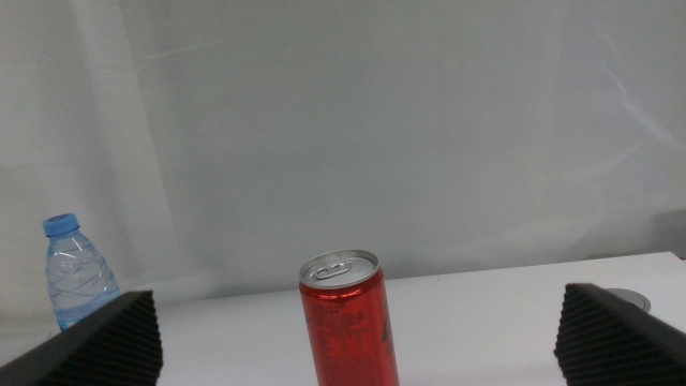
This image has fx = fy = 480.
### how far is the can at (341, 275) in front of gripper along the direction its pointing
Something like 16.8 centimetres.

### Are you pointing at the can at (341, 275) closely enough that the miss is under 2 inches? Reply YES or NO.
NO

